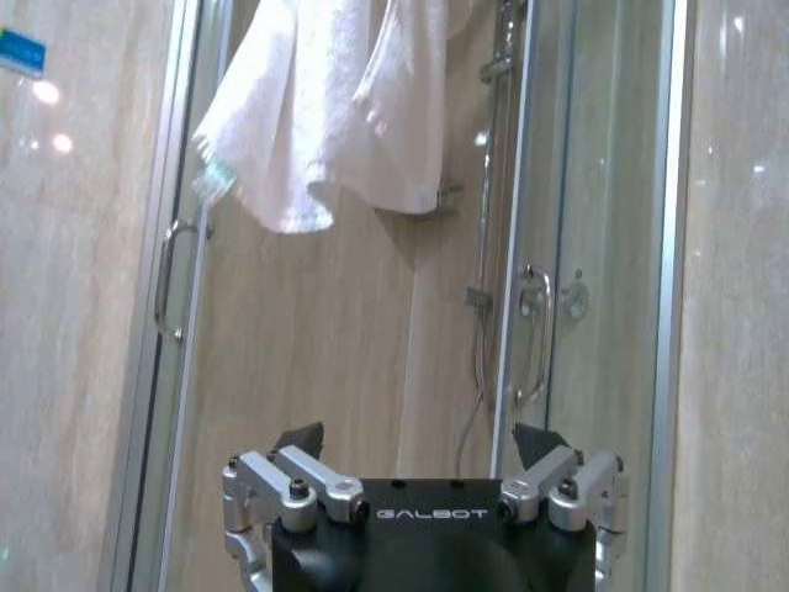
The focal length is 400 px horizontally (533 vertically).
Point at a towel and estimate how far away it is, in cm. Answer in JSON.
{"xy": [316, 120], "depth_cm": 44.4}
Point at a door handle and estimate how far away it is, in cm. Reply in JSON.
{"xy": [179, 227], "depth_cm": 68.7}
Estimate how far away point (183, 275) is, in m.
0.679
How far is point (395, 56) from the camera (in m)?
0.430
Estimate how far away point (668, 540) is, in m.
0.736
